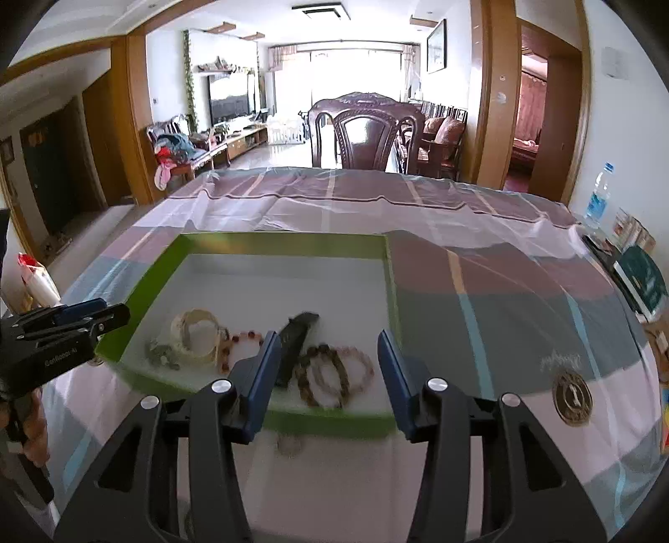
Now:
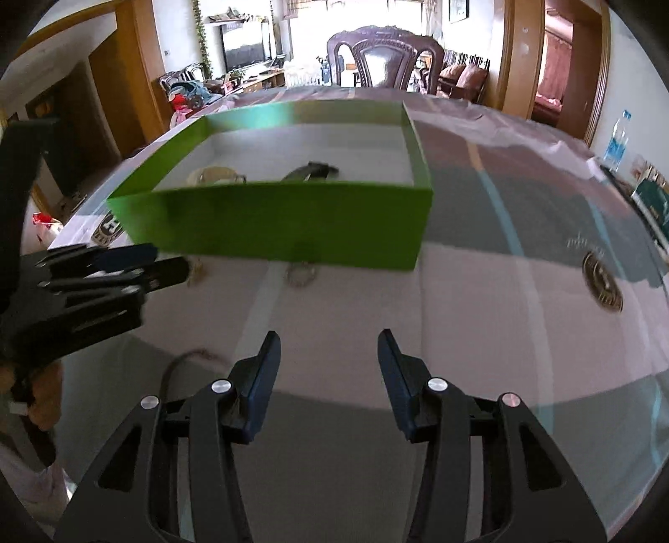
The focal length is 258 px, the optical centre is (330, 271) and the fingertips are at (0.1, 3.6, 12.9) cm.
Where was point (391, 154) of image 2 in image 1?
[371, 294]
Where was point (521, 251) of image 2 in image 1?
[490, 385]
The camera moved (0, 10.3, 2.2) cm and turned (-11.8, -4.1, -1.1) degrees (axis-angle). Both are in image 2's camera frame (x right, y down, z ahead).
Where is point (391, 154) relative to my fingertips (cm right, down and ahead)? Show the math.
In image 1: (371, 294)
Lens distortion: too large to triangulate
Depth ≈ 29.8 cm
Right of the camera ≈ 7.7 cm
Down from the camera ≈ -14.9 cm
Offset = (right, down, depth) - fingertips = (7.7, -14.9, 29.8) - (0.1, 3.6, 12.9) = (7.6, -18.5, 16.9) cm
Between the fingers? no
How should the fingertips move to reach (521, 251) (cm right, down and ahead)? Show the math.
In image 1: (490, 385)
Lens distortion: too large to triangulate
Depth ≈ 19.5 cm
Right of the camera ≈ 18.0 cm
Down from the camera ≈ -1.9 cm
Offset = (right, down, depth) - fingertips = (18.0, -1.9, 19.5) - (0.1, 3.6, 12.9) = (17.9, -5.5, 6.6) cm
Between the fingers? no
